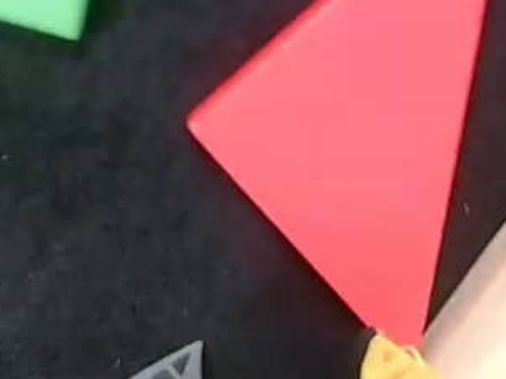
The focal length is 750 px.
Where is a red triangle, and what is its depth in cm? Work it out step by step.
Position in the image: (379, 144)
Edge pixels: (248, 61), (466, 103)
Apparent span = √((466 - 248)² + (103 - 61)²) = 222 px
Real span ≈ 4.4 cm
Distance = focal length · real span / apparent span = 750 · 4.4 / 222 = 14.9 cm
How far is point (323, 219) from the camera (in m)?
0.153
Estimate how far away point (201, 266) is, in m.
0.161
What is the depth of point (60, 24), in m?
0.132
